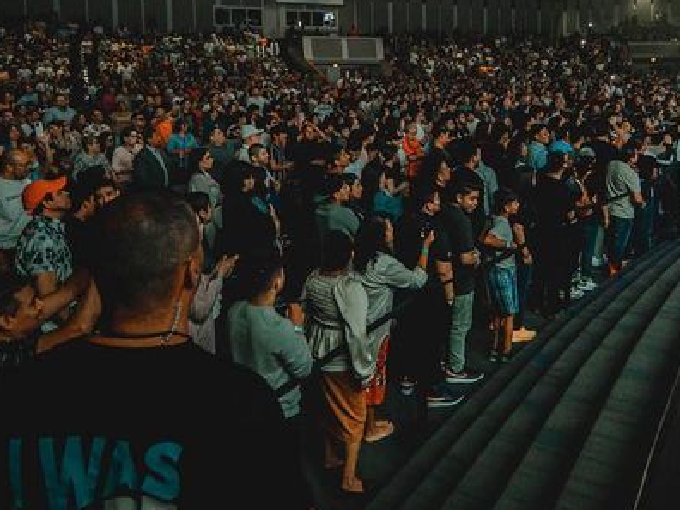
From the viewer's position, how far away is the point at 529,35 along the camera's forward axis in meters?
28.8

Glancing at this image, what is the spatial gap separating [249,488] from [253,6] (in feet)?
81.2

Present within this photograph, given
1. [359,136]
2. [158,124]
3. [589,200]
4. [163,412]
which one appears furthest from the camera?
[158,124]

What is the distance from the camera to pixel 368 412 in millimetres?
3991

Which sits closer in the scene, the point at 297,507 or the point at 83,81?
the point at 297,507

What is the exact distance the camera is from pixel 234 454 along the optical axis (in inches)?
51.0

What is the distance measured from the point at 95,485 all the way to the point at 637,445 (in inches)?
78.5

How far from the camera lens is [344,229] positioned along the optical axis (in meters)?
4.21

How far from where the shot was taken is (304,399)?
463 centimetres

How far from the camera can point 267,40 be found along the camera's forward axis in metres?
23.8

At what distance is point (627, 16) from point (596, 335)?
2964 cm

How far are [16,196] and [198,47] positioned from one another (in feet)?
60.4

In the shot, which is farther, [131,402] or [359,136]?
[359,136]

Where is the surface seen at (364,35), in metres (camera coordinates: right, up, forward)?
(1.23, 9.65, 25.30)

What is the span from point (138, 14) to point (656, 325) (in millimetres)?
23010

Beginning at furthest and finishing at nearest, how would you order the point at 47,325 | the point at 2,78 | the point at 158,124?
1. the point at 2,78
2. the point at 158,124
3. the point at 47,325

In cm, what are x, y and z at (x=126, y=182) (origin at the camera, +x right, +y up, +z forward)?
(-199, 83, 644)

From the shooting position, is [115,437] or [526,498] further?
[526,498]

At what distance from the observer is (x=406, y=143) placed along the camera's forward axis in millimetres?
7109

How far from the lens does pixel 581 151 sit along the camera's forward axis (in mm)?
5812

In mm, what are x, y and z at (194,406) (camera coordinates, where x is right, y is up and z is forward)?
(-239, -243, 1272)

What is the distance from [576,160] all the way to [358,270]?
3270 mm

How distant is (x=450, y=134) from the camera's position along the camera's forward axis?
6.97 meters
